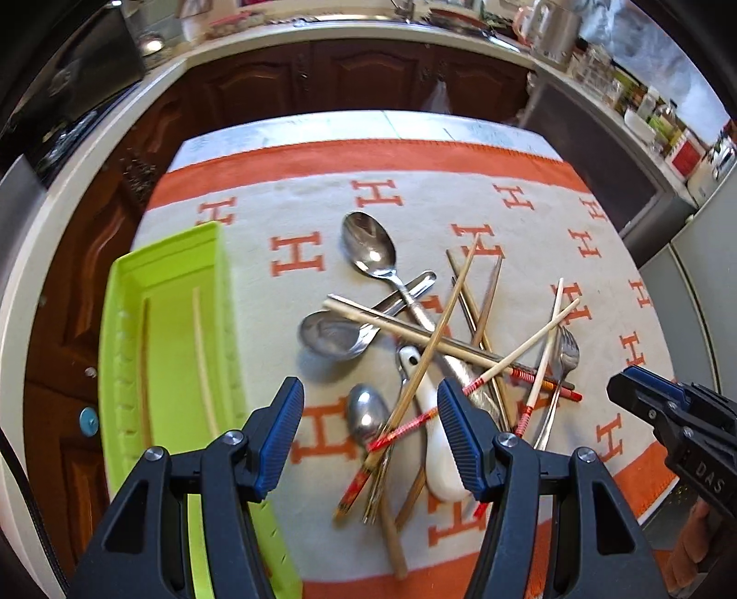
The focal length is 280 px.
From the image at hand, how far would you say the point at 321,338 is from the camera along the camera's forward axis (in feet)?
0.587

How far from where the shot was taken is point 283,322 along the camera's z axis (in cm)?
21.5

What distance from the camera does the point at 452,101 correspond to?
711mm

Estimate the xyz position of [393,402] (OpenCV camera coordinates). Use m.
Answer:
(0.019, 0.064, 0.194)

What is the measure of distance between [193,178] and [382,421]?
0.357 meters

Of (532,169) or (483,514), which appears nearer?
(483,514)

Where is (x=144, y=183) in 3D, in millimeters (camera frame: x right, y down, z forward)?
(-428, -248, 377)

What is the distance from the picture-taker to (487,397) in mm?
193

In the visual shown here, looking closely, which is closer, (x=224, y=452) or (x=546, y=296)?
(x=224, y=452)

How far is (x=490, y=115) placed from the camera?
77.0cm

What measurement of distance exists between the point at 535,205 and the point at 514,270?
12.7cm

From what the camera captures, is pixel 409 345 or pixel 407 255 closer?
pixel 409 345

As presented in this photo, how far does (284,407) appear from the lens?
0.096 meters

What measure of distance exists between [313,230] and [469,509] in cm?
27.0

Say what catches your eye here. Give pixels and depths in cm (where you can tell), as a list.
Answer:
- pale counter [322, 32]
- lime-green tray [166, 258]: 20.2 cm
- white ceramic spoon [432, 442]: 16.8 cm

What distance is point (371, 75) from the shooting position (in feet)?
2.026

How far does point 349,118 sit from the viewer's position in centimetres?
36.1

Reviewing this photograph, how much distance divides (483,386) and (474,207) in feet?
0.639
